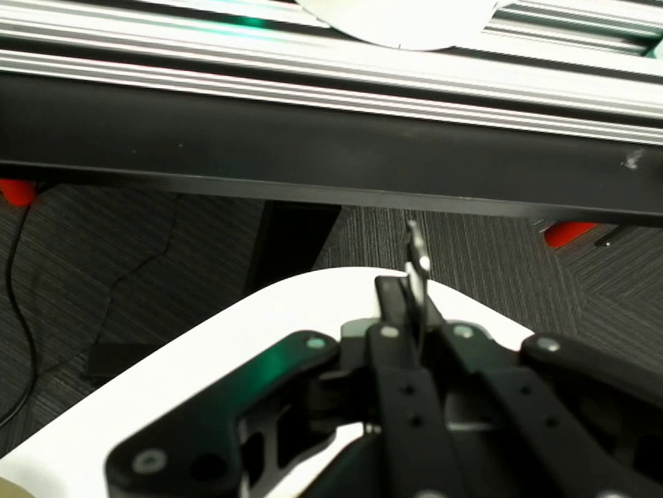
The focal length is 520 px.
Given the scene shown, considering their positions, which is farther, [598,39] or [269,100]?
[598,39]

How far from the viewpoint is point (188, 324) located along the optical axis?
1092mm

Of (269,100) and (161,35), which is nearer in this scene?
(161,35)

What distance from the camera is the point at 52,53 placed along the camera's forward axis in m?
0.250

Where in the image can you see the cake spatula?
(418, 268)

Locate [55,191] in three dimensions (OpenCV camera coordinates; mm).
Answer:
(-634, -132, 1151)

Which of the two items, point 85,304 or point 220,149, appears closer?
point 220,149

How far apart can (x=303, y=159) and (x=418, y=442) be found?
0.216 meters

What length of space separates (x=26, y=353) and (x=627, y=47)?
1.095 meters

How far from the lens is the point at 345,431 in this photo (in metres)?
0.300

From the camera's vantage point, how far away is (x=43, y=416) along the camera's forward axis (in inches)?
38.12

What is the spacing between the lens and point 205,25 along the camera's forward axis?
0.255 meters

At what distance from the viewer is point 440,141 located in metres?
0.313

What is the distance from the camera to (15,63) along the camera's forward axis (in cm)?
25.2

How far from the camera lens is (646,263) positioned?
1.455 metres

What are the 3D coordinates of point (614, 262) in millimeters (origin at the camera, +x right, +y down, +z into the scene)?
(753, 37, 1428)

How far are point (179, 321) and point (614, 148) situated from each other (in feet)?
3.048

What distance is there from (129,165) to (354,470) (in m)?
0.212
